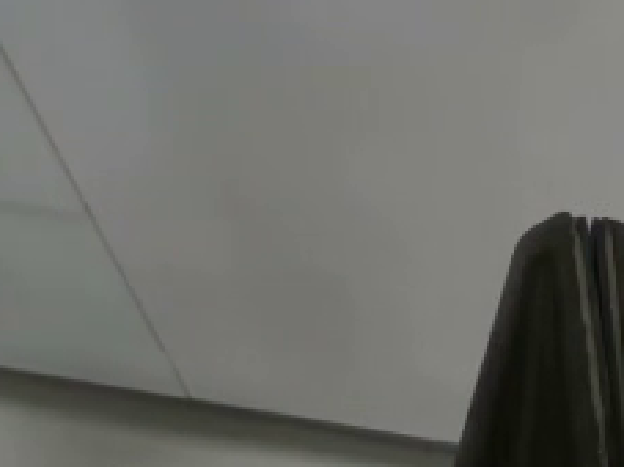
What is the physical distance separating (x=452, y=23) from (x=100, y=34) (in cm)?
18.4

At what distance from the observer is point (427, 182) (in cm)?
50.4

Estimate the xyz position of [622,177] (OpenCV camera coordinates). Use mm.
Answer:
(164, -30, 459)

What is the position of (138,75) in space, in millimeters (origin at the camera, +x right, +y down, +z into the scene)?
(-87, -82, 509)

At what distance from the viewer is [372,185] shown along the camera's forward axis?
518 millimetres

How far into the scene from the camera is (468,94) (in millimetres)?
450

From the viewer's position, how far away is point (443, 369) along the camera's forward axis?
639 mm

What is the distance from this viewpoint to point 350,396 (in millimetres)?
702

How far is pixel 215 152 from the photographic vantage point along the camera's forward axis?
0.537 metres

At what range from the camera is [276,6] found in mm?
446

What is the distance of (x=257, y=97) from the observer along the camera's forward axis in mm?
494

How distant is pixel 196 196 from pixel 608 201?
0.808 feet

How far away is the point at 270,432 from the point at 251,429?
0.73 inches

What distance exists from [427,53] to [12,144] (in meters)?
0.276

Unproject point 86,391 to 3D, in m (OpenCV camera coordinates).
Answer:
(-0.207, 0.152, 0.919)

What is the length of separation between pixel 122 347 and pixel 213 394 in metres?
0.079

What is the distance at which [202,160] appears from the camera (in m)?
0.545

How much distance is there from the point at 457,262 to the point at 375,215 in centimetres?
5.8
